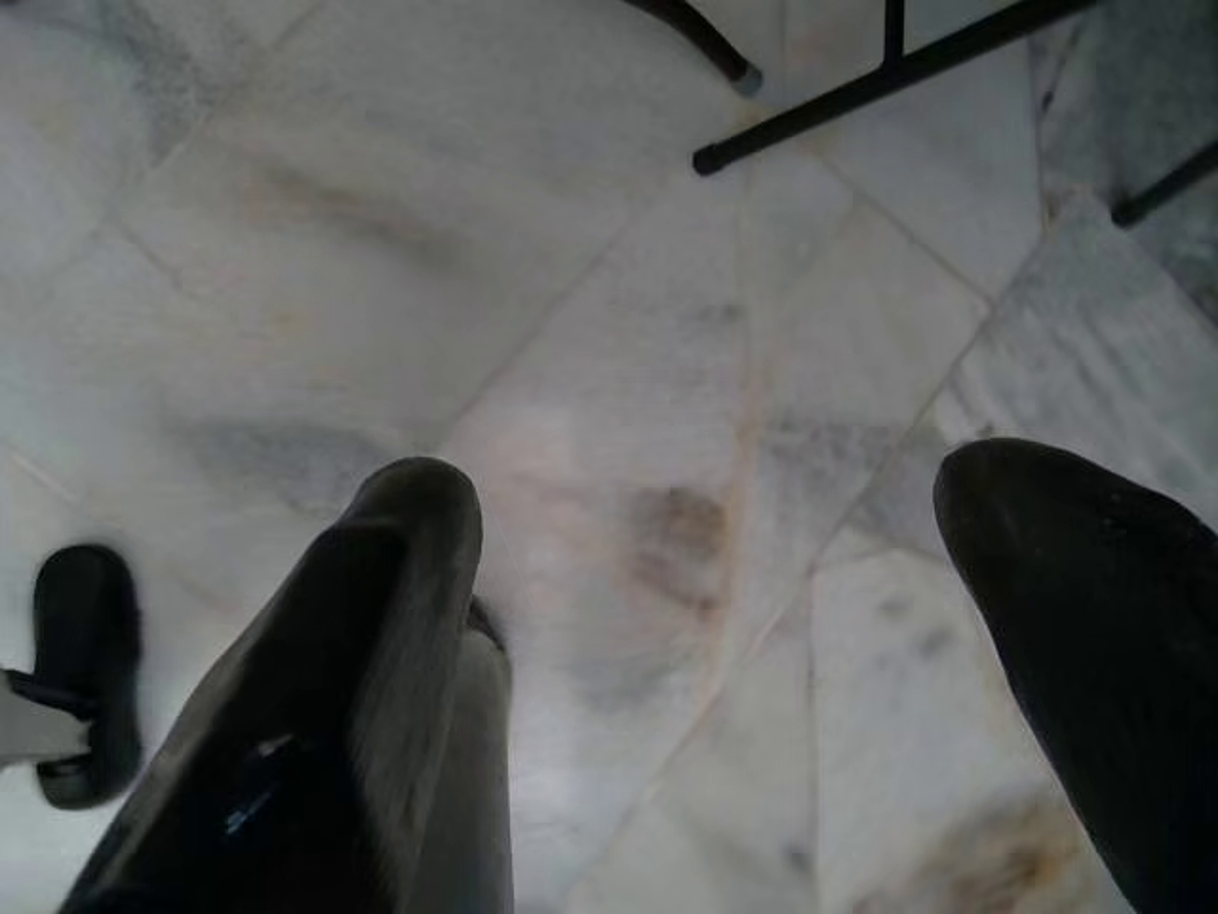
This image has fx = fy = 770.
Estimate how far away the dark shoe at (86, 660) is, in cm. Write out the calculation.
Actual span: about 19.1 cm
Edge pixels: (86, 545), (86, 808)
Span in the image = 808 - 545 = 263 px
Depth = focal length * actual span / span in the image = 770 * 19.1 / 263 = 55.9 cm
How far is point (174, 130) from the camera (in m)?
0.619
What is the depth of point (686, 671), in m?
0.664
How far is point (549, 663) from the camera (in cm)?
64.8
